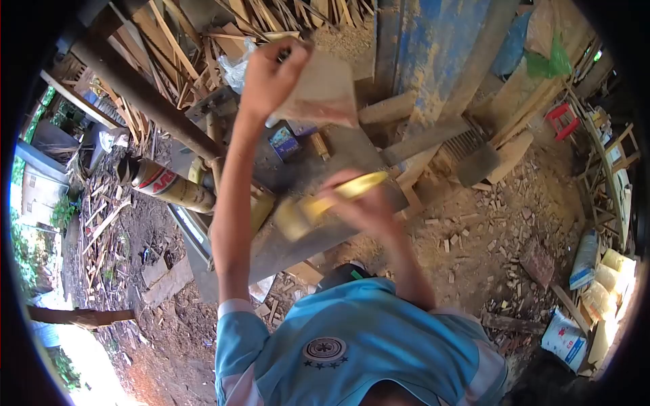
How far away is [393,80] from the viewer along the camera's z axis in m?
0.624

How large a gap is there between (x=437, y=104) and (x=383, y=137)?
48.4 centimetres

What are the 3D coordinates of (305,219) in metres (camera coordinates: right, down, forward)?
(-0.036, 0.015, 0.315)

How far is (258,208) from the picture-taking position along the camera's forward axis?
16.65 inches

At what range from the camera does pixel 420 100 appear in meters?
0.495

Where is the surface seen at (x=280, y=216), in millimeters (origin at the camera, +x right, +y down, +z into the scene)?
(-80, 12, 337)

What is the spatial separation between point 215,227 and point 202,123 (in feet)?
0.988

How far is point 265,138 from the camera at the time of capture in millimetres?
537

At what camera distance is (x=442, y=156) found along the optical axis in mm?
816

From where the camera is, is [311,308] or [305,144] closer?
[311,308]

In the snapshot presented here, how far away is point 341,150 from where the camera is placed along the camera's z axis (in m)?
0.516

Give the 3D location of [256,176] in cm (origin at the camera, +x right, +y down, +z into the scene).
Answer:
(-19.2, -8.7, 52.4)

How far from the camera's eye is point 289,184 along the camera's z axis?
1.654 ft

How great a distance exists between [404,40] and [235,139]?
2.056 ft

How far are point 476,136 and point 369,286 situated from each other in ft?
2.394

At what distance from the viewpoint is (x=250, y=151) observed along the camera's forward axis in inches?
8.64

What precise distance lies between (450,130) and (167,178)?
71.9 centimetres

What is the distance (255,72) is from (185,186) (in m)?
0.346

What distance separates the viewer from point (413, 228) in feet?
4.092

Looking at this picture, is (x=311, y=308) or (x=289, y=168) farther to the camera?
(x=289, y=168)
